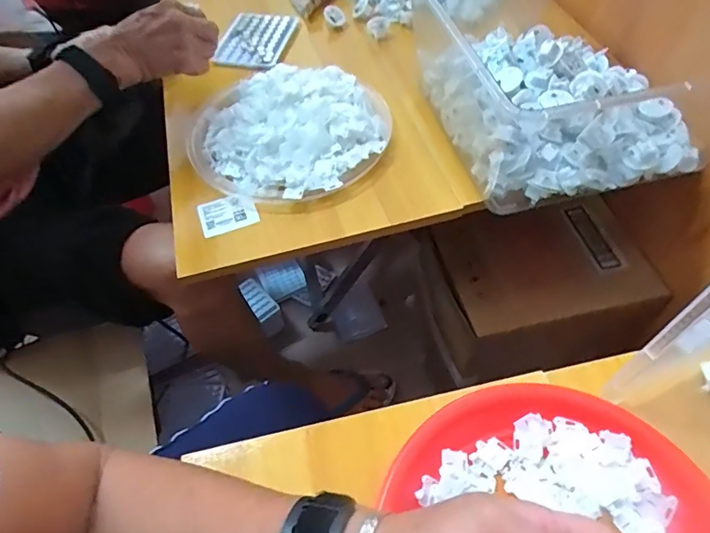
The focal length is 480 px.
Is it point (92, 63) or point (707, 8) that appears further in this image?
point (707, 8)

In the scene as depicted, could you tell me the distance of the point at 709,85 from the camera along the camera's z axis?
54.9 centimetres

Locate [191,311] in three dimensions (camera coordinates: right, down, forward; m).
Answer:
(-0.192, 0.052, 0.565)

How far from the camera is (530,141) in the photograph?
492 mm

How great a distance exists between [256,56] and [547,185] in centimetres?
44.8

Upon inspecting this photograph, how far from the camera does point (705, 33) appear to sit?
0.551m

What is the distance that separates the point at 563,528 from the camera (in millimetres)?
254

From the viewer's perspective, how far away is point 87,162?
0.479 m

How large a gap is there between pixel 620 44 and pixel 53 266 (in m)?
0.771

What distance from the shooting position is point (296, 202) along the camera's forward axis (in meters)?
0.501

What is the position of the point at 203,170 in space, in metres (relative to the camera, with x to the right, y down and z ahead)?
(-0.168, -0.107, 0.536)

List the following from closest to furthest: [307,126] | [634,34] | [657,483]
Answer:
[657,483]
[307,126]
[634,34]

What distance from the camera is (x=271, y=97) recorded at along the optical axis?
0.558 metres

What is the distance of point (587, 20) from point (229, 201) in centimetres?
54.2

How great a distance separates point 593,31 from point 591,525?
64.7cm

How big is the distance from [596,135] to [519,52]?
0.140 m

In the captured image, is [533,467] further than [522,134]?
No

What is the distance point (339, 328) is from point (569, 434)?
2.174 ft

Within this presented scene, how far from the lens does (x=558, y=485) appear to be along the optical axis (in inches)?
13.36

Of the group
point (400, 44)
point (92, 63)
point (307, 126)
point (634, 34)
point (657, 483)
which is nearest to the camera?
point (657, 483)

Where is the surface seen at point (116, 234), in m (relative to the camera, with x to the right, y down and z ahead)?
(-0.271, -0.036, 0.549)

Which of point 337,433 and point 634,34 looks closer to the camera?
point 337,433

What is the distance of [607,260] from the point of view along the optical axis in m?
0.703
